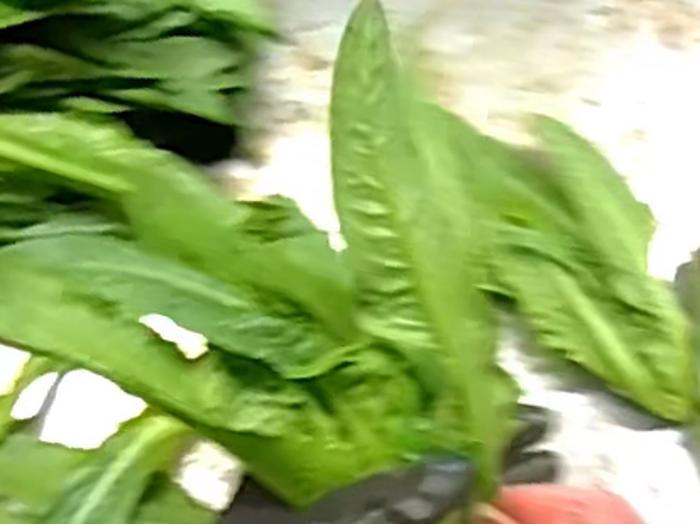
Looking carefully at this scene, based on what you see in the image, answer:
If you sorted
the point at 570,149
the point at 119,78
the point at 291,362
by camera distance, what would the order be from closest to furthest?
1. the point at 291,362
2. the point at 119,78
3. the point at 570,149

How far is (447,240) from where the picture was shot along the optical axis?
342 millimetres

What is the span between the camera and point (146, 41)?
0.478 meters

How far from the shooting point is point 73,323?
0.968 ft

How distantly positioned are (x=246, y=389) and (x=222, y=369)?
1.0 cm

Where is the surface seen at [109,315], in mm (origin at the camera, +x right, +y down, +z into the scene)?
(-74, 17, 304)

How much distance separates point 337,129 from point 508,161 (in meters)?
0.238

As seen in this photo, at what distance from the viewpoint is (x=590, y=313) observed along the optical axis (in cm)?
48.7

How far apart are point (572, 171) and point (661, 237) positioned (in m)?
0.064

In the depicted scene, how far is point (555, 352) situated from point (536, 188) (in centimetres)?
8.8

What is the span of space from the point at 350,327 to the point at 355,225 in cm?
3.6

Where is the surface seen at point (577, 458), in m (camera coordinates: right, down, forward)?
(0.113, 0.099, 0.495)

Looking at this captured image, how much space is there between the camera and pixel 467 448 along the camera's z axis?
331mm

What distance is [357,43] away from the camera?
12.54 inches

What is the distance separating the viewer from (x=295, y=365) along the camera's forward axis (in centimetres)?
31.2

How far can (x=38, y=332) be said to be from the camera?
0.286 metres

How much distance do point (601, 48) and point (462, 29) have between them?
0.076 meters

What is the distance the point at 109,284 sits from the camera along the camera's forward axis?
30.1 centimetres

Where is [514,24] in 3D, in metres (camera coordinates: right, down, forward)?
(0.090, -0.129, 0.574)

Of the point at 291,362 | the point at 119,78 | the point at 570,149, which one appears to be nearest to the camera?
the point at 291,362

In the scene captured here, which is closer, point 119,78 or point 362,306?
point 362,306

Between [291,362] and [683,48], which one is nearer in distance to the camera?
[291,362]
